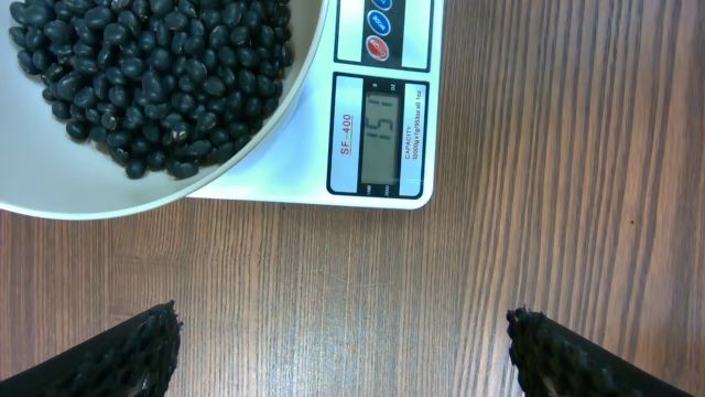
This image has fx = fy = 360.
Operator: The surface at (148, 100) and the surface at (329, 168): which of them is farther from the lens? Answer in a sentence.
Robot: In this photo, of the surface at (148, 100) and the surface at (329, 168), the more distant one is the surface at (329, 168).
Operator: Compute the depth of the surface at (390, 233) in camera coordinates. Answer in a sentence.
Robot: The surface at (390, 233) is at a depth of 8.7 inches.
Operator: What depth does the camera see the surface at (41, 272) at? Answer in a sentence.
Robot: The distance between the lens and the surface at (41, 272) is 8.5 inches.
Operator: From the surface at (140, 78), how far is the surface at (390, 233)? Answer in a sentence.
Robot: A string stretched from the surface at (140, 78) to the surface at (390, 233) would measure 6.0 inches.
